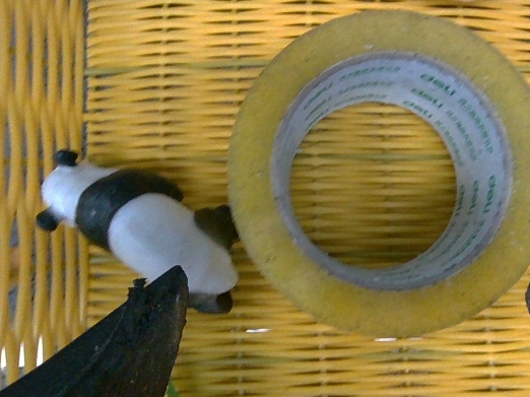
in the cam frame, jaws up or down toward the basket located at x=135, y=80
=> Up
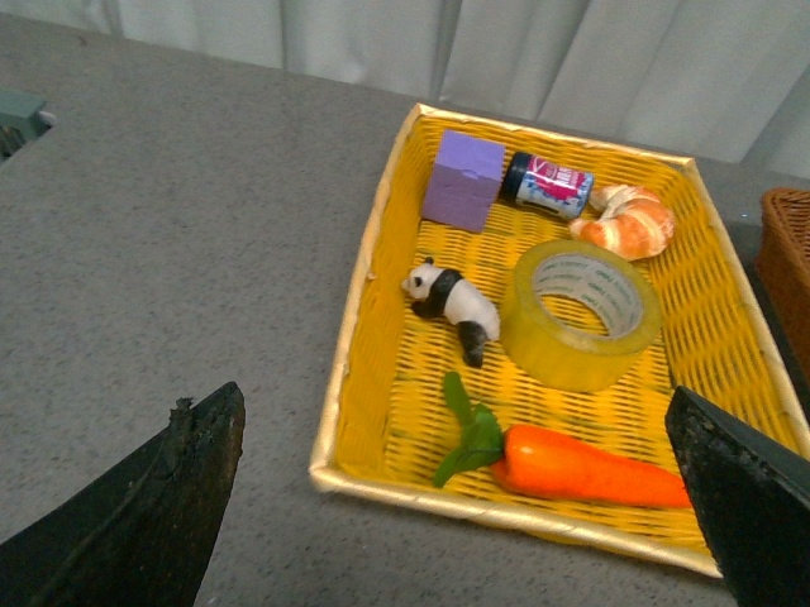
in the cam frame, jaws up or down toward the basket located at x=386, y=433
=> Down
